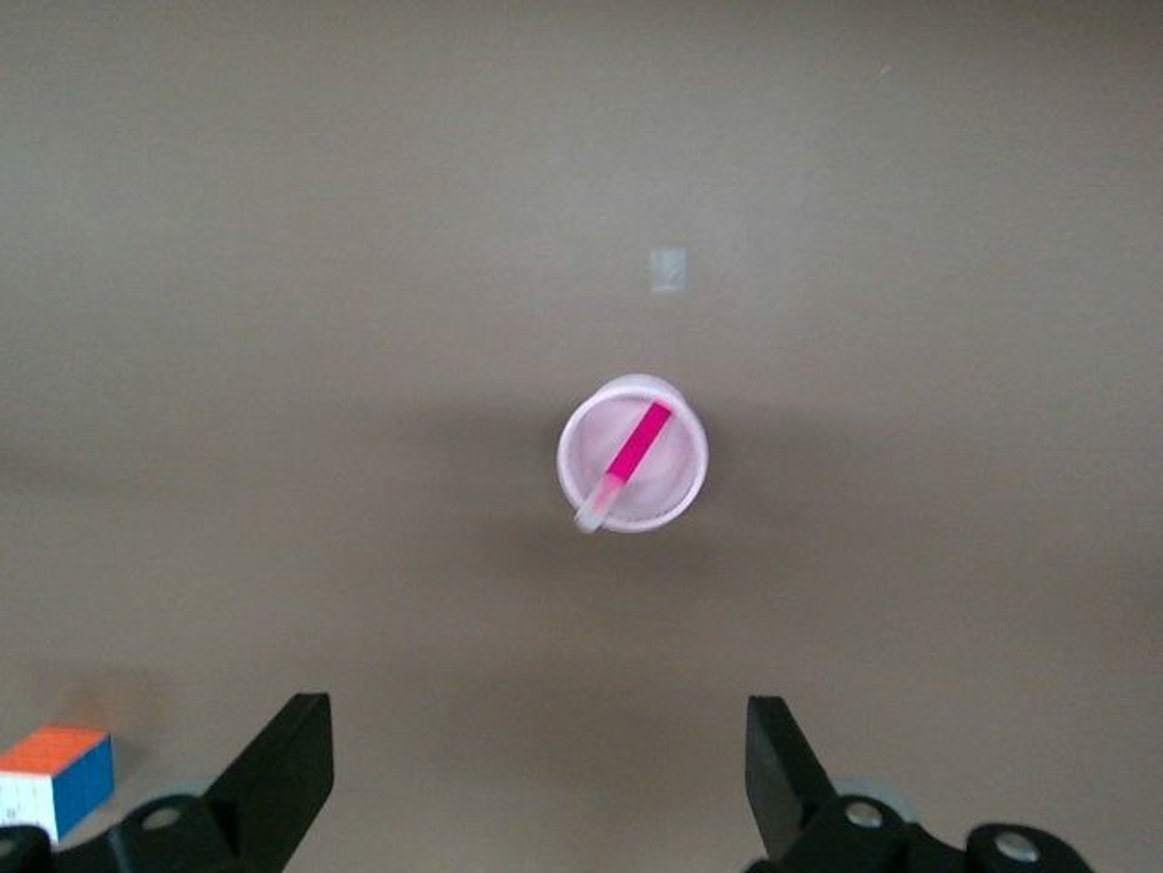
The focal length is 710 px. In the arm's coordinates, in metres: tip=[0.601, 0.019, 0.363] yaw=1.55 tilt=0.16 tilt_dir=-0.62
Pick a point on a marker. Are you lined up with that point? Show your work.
Marker: pixel (635, 442)
Going straight down, the gripper lands at: (616, 427)
Error right in the image ~ 0.014 m
Error up in the image ~ -0.005 m
Image right, in the arm's axes = (cos(yaw), sin(yaw)) = (cos(1.55), sin(1.55)) = (0.021, 1.000)
Image up, in the arm's axes = (-sin(yaw), cos(yaw)) = (-1.000, 0.021)
Move = error right * image right + error up * image up = 0.014 * (0.021, 1.000) + (-0.005) * (-1.000, 0.021) = (0.005, 0.014) m
Goal = tip + move = (0.601, 0.019) + (0.005, 0.014) = (0.606, 0.033) m
Length of the move = sqrt(0.005**2 + 0.014**2) = 0.015 m
Lined up (within 0.02 m)? 0.015 < 0.02, so yes
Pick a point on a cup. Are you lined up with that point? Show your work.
Cup: pixel (678, 490)
Going straight down, the gripper lands at: (616, 427)
Error right in the image ~ 0.043 m
Error up in the image ~ -0.034 m
Image right, in the arm's axes = (cos(yaw), sin(yaw)) = (cos(1.55), sin(1.55)) = (0.021, 1.000)
Image up, in the arm's axes = (-sin(yaw), cos(yaw)) = (-1.000, 0.021)
Move = error right * image right + error up * image up = 0.043 * (0.021, 1.000) + (-0.034) * (-1.000, 0.021) = (0.035, 0.042) m
Goal = tip + move = (0.601, 0.019) + (0.035, 0.042) = (0.636, 0.061) m
Length of the move = sqrt(0.035**2 + 0.042**2) = 0.055 m
Lined up (within 0.02 m)? 0.055 >= 0.02, so no
